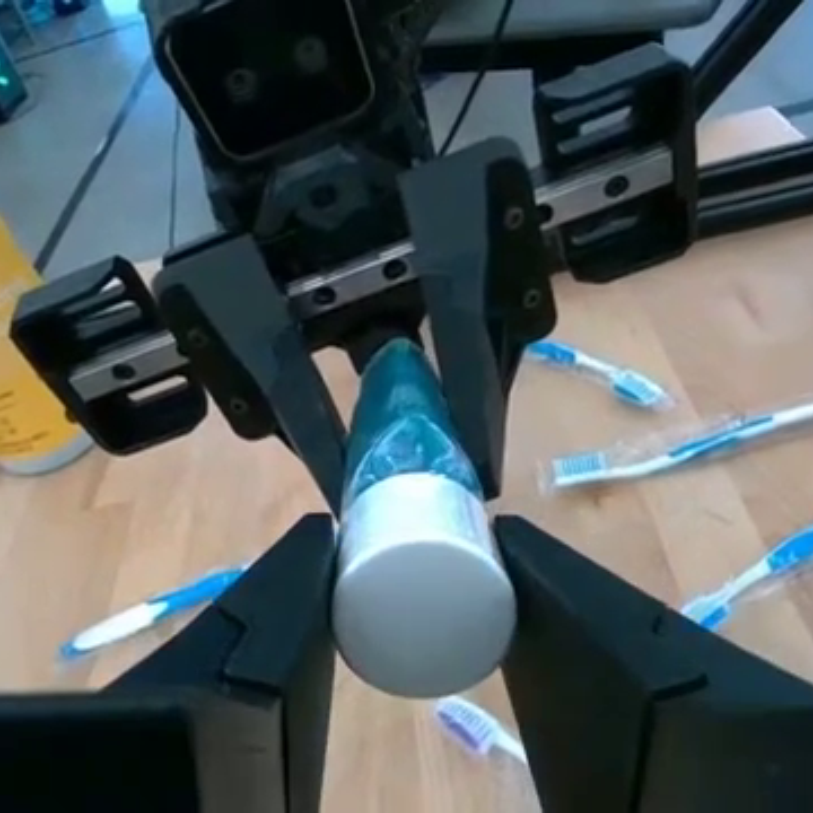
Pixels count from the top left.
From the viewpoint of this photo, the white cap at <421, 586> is 0.084 meters away.
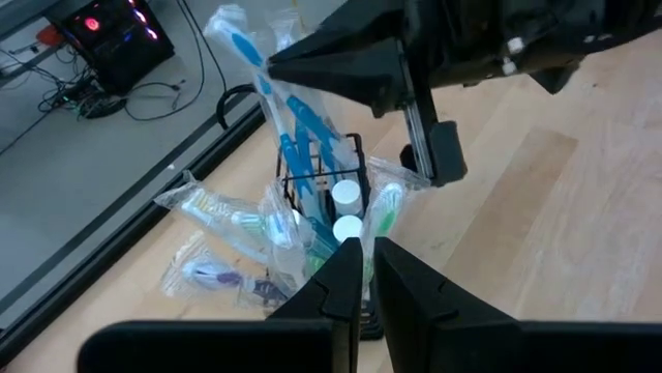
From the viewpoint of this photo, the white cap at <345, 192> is 0.258 meters away.
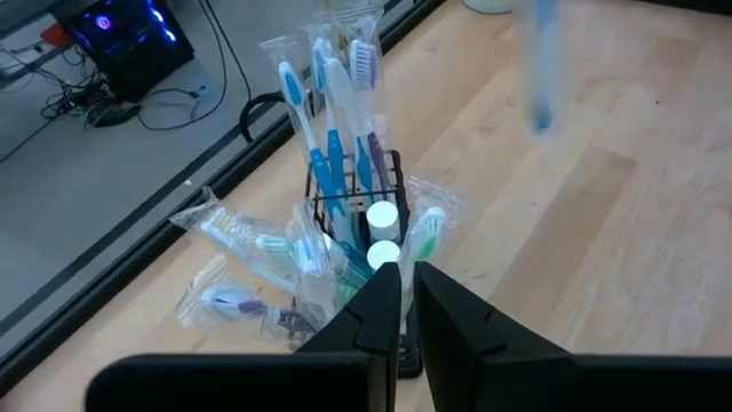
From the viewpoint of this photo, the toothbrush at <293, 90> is 0.235 meters away.
